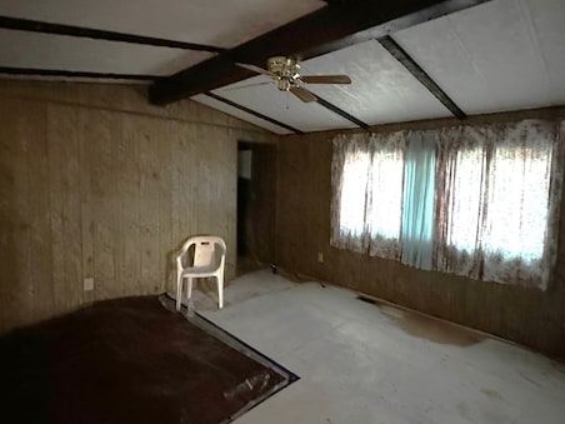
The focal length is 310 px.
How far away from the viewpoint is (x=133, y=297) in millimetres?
3866

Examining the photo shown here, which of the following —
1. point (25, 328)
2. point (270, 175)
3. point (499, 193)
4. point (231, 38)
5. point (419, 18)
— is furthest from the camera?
point (270, 175)

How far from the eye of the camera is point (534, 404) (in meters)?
1.92

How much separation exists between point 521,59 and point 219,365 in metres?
3.05

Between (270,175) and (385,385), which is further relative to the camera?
(270,175)

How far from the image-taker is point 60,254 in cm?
344

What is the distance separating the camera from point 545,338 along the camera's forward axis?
2452mm

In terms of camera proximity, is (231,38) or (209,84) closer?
(231,38)

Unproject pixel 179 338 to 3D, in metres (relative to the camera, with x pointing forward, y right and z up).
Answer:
(2.98, -0.90, -1.14)

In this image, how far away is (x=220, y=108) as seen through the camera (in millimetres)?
4175

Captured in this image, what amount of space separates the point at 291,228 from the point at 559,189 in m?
3.42

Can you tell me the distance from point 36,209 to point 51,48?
1.68 m

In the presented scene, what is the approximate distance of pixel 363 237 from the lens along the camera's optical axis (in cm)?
383

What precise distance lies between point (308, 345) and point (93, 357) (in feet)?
5.67

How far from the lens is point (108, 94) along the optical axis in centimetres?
355

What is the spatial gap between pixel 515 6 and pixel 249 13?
55.9 inches

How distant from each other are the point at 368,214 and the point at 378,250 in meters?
0.46

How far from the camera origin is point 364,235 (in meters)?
3.82

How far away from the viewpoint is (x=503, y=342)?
2691mm

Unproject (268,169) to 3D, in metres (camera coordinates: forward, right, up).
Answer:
(5.31, -0.19, 0.74)

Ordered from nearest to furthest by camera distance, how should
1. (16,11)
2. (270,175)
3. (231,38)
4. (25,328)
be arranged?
(16,11)
(231,38)
(25,328)
(270,175)

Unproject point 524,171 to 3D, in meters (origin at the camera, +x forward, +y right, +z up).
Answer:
(2.44, 2.14, 0.35)

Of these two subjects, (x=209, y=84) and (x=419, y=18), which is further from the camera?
(x=209, y=84)
